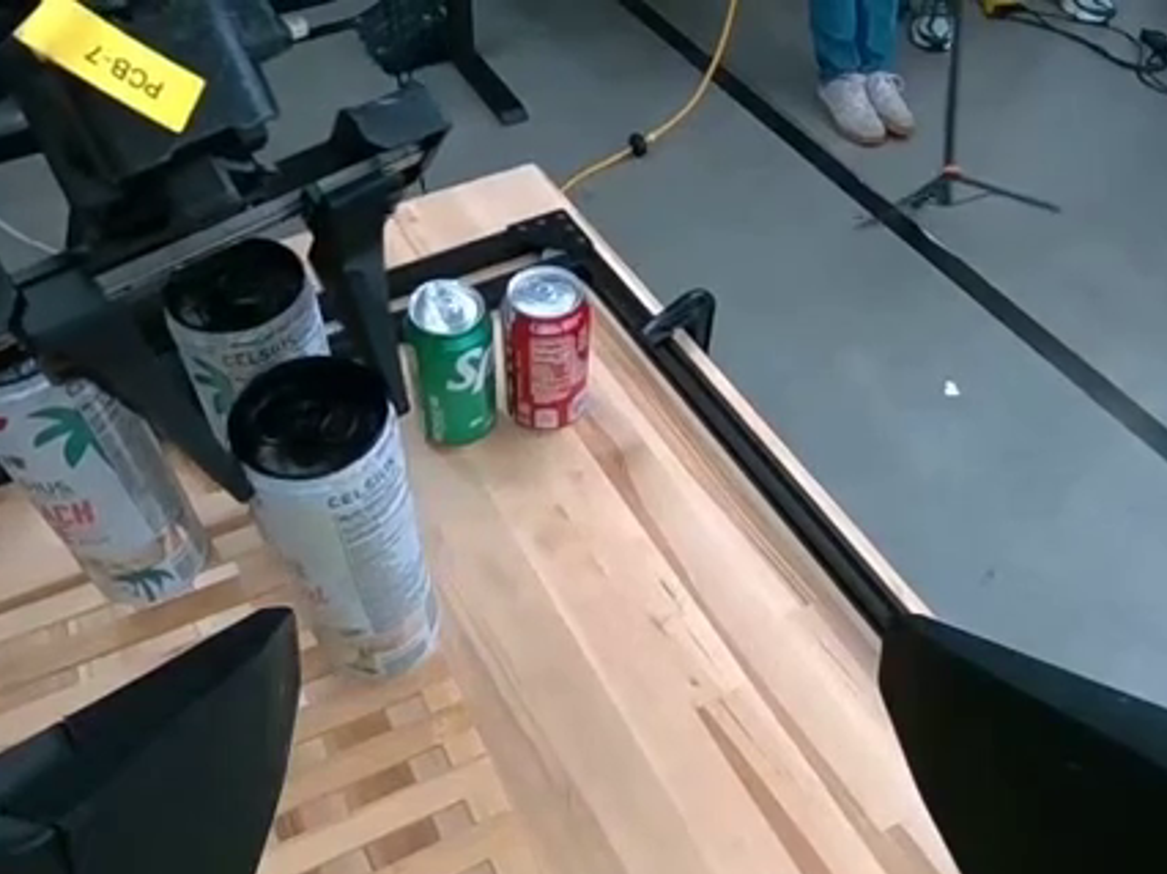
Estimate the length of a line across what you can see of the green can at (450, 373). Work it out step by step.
Real span ≈ 13.1 cm
Edge pixels: (444, 279), (456, 446)
Span in pixels = √((456 - 444)² + (446 - 279)²) = 167 px
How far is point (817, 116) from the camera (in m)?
2.502
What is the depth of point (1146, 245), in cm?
217.0
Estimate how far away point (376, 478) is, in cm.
30.3
